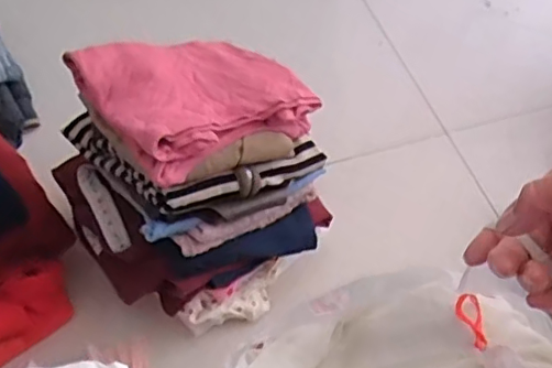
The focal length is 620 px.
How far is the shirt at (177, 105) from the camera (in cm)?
64.7
